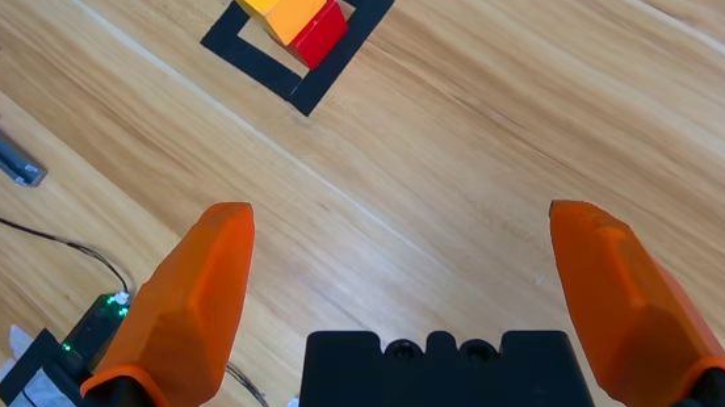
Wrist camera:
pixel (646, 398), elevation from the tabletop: 22 centimeters
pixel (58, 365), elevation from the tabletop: 2 centimeters
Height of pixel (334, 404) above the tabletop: 26 centimeters
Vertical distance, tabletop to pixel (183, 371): 24 centimeters
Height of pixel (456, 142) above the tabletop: 0 centimeters
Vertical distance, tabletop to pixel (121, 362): 25 centimeters
